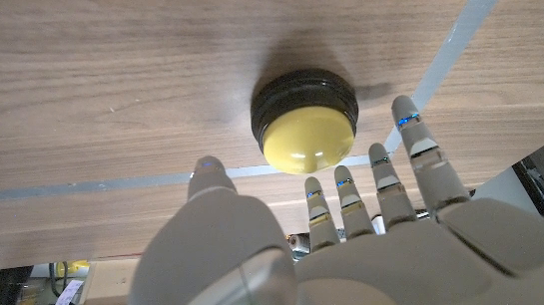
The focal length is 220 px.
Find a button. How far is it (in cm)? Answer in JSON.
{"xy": [306, 127], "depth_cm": 14.9}
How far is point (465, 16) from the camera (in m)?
0.133
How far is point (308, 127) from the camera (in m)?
0.149
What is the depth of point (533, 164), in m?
1.320
